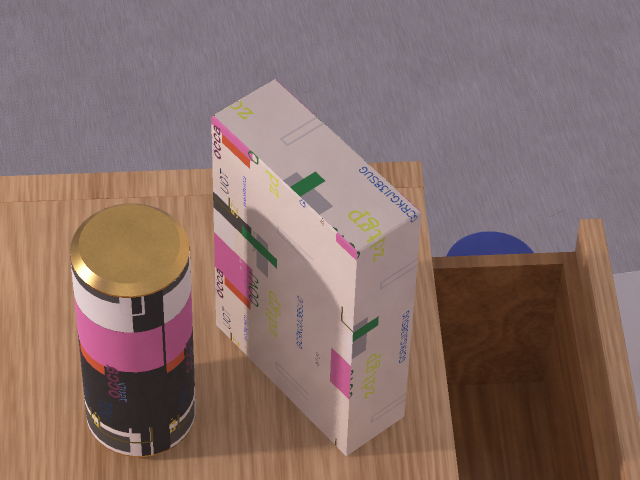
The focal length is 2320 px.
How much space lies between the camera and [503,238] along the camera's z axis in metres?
1.51

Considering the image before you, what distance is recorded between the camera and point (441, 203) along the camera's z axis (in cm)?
253.7

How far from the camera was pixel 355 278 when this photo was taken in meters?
1.01

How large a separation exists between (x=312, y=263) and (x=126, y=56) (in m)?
1.66

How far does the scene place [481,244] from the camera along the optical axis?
1.50 meters

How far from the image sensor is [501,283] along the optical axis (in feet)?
4.16

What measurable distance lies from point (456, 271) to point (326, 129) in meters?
0.23

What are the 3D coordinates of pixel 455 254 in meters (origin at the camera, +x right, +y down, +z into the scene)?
(0.087, 0.009, 1.498)

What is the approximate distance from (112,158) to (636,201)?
1.897ft

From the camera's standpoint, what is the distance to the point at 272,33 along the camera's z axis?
8.838 ft

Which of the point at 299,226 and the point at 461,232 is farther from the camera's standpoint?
the point at 461,232

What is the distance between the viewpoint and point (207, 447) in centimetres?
112.2

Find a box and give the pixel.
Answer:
(313, 264)

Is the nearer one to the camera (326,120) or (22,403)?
(22,403)

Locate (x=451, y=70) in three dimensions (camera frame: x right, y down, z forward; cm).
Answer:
(15.1, -19.4, 266.3)

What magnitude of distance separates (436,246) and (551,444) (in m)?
1.19

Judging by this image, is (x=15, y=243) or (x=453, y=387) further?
(x=453, y=387)

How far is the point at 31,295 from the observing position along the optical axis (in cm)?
117.8
